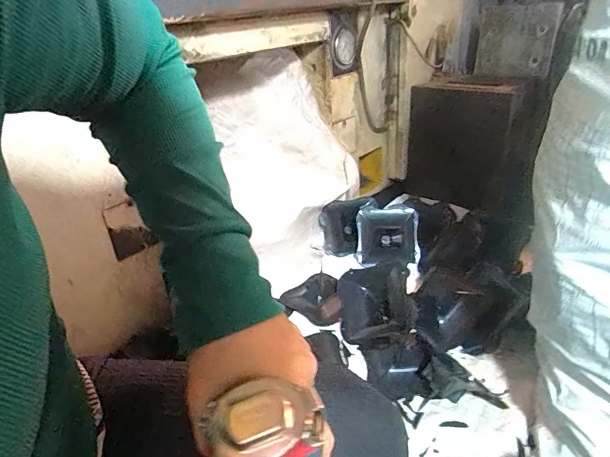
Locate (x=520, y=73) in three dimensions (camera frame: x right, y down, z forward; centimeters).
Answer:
(78.3, -56.5, 149.8)

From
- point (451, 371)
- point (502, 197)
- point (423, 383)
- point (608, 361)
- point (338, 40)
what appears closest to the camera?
point (608, 361)

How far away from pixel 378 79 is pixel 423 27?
0.263 metres

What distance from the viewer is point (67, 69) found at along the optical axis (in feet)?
0.733

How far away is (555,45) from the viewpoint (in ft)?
4.637

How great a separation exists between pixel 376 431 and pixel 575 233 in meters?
0.341

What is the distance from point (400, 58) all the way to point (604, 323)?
3.790ft

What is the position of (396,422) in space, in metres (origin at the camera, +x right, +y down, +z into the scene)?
(0.097, 0.205, 0.436)

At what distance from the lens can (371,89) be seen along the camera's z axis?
1.377 meters

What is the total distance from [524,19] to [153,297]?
150.4 centimetres

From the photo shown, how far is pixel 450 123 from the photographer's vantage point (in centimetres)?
144.9

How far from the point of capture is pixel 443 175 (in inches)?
59.41

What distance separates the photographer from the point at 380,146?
1532mm

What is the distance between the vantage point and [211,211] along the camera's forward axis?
0.283 metres

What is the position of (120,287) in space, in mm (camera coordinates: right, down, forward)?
(-404, 129, 901)

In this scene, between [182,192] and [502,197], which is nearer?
[182,192]

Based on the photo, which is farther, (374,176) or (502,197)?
(374,176)

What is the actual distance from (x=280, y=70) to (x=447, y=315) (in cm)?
88.4

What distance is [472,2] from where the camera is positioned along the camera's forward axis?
1536mm

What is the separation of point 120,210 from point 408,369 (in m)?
0.680

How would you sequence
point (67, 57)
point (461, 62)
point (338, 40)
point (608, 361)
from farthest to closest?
point (461, 62)
point (338, 40)
point (608, 361)
point (67, 57)

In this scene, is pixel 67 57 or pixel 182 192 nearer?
pixel 67 57

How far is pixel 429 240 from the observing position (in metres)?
1.300
